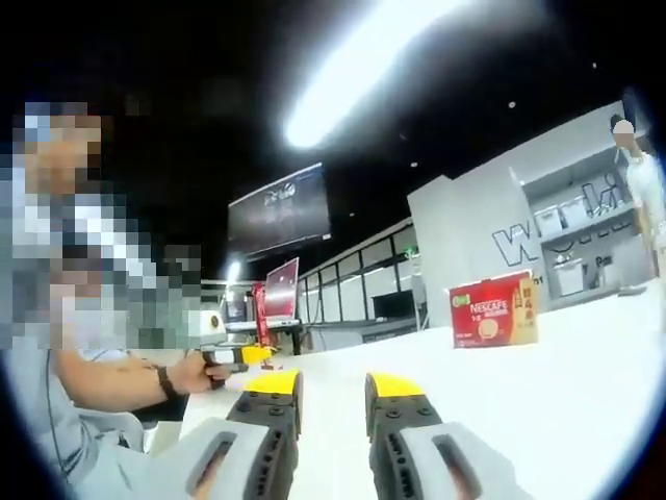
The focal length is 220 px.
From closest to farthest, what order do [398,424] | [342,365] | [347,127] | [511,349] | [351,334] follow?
[398,424], [511,349], [342,365], [347,127], [351,334]

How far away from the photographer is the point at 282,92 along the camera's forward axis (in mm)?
1443

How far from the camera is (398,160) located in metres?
2.451

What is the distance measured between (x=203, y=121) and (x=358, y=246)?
4093 mm

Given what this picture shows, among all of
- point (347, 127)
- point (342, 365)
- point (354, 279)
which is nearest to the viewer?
point (342, 365)

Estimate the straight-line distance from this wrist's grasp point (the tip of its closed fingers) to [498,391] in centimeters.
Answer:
24.9

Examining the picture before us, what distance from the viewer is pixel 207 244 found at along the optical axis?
3.989m

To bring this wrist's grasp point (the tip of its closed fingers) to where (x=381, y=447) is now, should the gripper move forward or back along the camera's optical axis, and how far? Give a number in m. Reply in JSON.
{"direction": "back", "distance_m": 0.071}

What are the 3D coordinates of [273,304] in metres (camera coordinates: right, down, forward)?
(-0.279, 0.155, 0.966)

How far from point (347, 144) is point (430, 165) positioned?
1159 mm

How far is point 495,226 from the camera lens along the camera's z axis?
215.0 cm

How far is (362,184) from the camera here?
2.933 metres

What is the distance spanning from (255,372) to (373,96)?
7.389 feet

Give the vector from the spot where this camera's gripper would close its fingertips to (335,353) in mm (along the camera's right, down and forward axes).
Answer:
(-8, 243, 627)

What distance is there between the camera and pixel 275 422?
62 mm

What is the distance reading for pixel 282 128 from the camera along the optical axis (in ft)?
6.125

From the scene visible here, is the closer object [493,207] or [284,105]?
[284,105]

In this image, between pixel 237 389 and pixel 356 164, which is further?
pixel 356 164

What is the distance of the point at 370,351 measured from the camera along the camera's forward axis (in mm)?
731

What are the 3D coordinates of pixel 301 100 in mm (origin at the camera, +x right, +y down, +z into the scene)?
(-308, -1570, 1565)

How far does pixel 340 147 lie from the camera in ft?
7.322

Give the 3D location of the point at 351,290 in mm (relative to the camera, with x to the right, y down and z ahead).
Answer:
(395, 466, 5248)

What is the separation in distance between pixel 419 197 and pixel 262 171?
7.326ft

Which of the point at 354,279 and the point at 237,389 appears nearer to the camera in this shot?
the point at 237,389

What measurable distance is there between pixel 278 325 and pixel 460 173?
309.8cm

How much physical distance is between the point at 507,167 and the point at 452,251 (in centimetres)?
141.2

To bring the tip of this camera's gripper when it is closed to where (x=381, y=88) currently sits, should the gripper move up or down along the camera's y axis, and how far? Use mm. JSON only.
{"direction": "up", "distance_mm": 1732}
